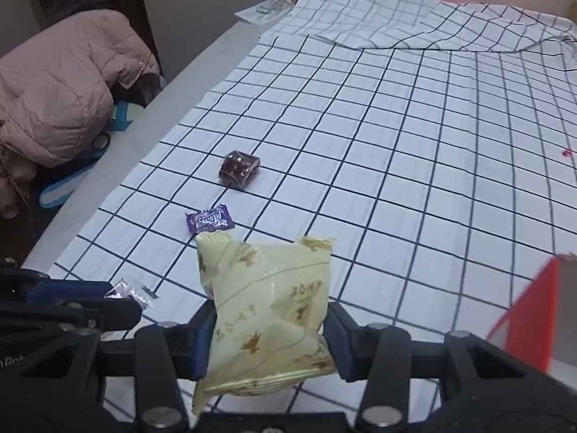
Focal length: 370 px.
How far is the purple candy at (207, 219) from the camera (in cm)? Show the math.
True size ≈ 4.1 cm
Edge pixels: (187, 224), (230, 215)
Size in the image = √((230 − 187)² + (224 − 215)²) = 44 px
Depth = focal length × true size ÷ size in the image = 370 × 4.1 ÷ 44 = 34.5 cm
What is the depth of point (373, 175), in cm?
37.5
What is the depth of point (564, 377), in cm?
21.4
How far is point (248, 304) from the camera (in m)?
0.126
